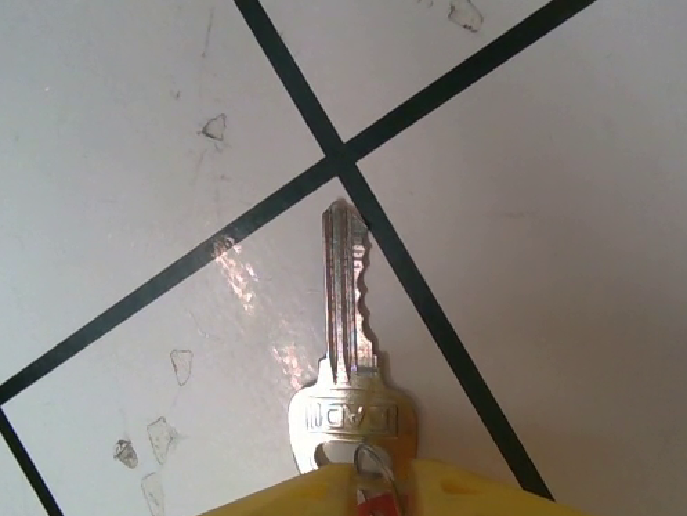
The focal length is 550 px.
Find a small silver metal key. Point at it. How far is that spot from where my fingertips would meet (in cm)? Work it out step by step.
Where the fingertips would meet: at (382, 489), depth ≈ 9.3 cm
Small silver metal key: at (347, 410), depth ≈ 10.2 cm
Forward = object depth − fingertip depth = 10.2 − 9.3 = 0.9 cm
Right of the fingertips ≈ -0.6 cm
Down from the fingertips ≈ -1.2 cm
Distance = √(forward² + right² + down²) = √(0.9² + (-0.6)² + (-1.2)²) = 1.6 cm
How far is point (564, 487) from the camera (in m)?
0.095
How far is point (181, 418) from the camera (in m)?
0.112
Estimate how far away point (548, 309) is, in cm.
9.1
